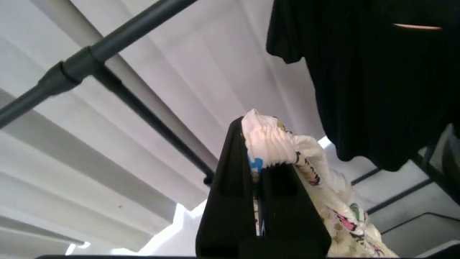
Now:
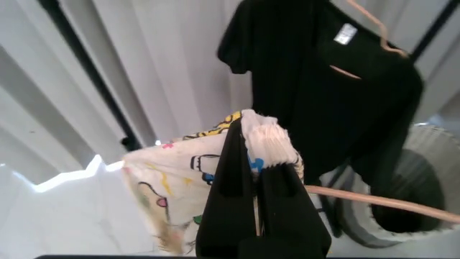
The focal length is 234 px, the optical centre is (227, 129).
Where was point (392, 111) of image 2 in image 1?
out of view
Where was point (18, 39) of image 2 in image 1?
[88, 127]
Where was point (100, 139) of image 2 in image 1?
[175, 185]
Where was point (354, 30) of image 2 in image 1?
out of view
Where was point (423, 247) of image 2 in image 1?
out of view
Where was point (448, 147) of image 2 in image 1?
out of view
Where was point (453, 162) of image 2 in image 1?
out of view
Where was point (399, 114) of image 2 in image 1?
out of view
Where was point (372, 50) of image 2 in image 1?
out of view
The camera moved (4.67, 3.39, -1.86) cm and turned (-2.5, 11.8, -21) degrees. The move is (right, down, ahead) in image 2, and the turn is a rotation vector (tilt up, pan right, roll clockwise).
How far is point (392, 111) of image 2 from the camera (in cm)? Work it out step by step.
Match in image 1: out of view, so can't triangulate
Depth ≈ 42.2 cm
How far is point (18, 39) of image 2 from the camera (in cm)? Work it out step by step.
Match in image 1: (88, 127)
Lens distortion: small
With the camera's turn undone = (88, 127) rotated by (2.5, -11.8, 21) degrees = (27, 48)
Shift in x = 27 − 18 = 9 px, too small to triangulate
Depth ≈ 68.0 cm
